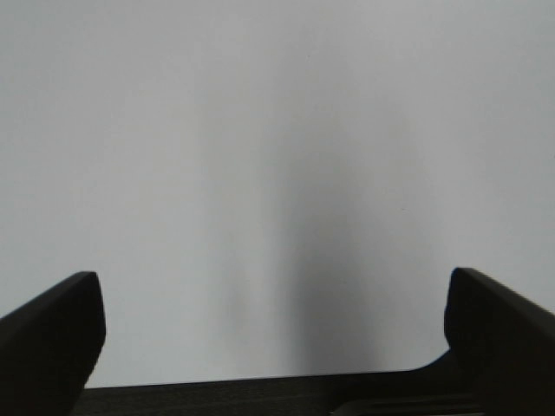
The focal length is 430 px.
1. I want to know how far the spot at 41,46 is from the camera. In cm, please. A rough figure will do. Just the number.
36
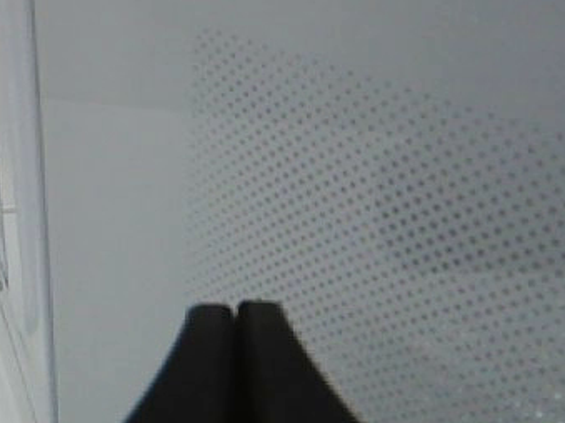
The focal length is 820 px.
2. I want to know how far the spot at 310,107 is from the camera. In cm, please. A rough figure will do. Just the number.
13
